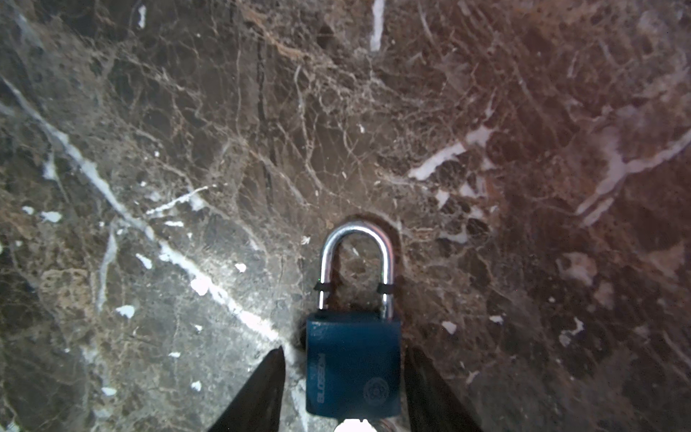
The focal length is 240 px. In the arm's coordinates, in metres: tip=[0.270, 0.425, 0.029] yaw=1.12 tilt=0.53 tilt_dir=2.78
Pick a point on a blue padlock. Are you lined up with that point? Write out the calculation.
Blue padlock: at (353, 341)
Where the gripper would land: (340, 362)
Gap right in the picture ≈ 0.006 m
Gap up in the picture ≈ 0.008 m
Picture right, in the arm's axes = (cos(yaw), sin(yaw)) = (cos(1.12), sin(1.12)) = (0.436, 0.900)
Picture up, in the arm's axes = (-sin(yaw), cos(yaw)) = (-0.900, 0.436)
Move = gap right × picture right + gap up × picture up = 0.006 × (0.436, 0.900) + 0.008 × (-0.900, 0.436) = (-0.005, 0.009) m
New position = tip + move = (0.270, 0.425) + (-0.005, 0.009) = (0.265, 0.434) m
Length of the move = √((-0.005)² + 0.009²) = 0.010 m
Lined up (within 0.02 m)? 0.010 < 0.02, so yes
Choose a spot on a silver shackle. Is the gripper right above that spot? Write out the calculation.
Silver shackle: at (363, 227)
Where the gripper would land: (340, 362)
Gap right in the picture ≈ 0.010 m
Gap up in the picture ≈ 0.050 m
Picture right, in the arm's axes = (cos(yaw), sin(yaw)) = (cos(1.12), sin(1.12)) = (0.436, 0.900)
Picture up, in the arm's axes = (-sin(yaw), cos(yaw)) = (-0.900, 0.436)
Move = gap right × picture right + gap up × picture up = 0.010 × (0.436, 0.900) + 0.050 × (-0.900, 0.436) = (-0.041, 0.031) m
New position = tip + move = (0.270, 0.425) + (-0.041, 0.031) = (0.229, 0.456) m
Length of the move = √((-0.041)² + 0.031²) = 0.051 m
Lined up (within 0.02 m)? 0.051 ≥ 0.02, so no
